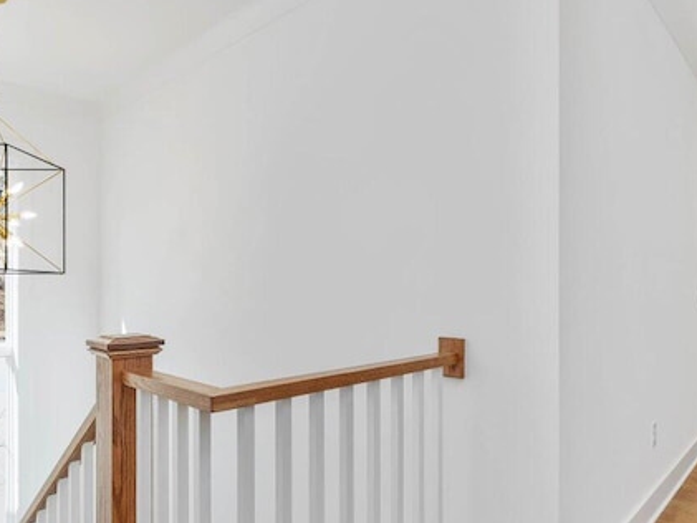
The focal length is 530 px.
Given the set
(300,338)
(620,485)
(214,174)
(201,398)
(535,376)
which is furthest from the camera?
(214,174)

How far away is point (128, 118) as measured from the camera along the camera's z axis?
3.94 meters

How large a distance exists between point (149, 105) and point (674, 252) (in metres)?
3.38

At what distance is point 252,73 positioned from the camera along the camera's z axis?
284 cm

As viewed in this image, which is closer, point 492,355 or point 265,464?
point 492,355

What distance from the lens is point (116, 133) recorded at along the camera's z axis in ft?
13.4

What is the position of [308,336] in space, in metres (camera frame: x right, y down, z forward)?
(-0.18, 0.35, 2.43)

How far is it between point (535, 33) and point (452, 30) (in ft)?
1.12

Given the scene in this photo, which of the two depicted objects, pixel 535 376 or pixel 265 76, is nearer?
pixel 535 376

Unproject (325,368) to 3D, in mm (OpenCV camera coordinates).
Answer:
(-101, 479, 2340)

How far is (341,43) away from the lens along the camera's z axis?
2.35 meters

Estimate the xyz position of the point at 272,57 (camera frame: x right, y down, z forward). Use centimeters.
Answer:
(-38, -102, 272)

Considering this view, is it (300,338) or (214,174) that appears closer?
(300,338)

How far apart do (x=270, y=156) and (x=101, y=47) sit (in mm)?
1450

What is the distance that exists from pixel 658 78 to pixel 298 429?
8.07 ft

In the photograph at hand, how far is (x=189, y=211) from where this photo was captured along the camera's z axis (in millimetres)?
3250

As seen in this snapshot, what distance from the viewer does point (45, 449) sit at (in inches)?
148

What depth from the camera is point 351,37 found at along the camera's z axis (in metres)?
2.31

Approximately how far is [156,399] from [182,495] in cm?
24

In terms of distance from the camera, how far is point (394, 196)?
2.09 metres

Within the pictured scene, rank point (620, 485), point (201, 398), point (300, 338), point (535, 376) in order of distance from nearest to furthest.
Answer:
point (201, 398) → point (535, 376) → point (620, 485) → point (300, 338)

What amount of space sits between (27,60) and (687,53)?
13.2ft

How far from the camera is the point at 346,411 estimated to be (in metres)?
1.44
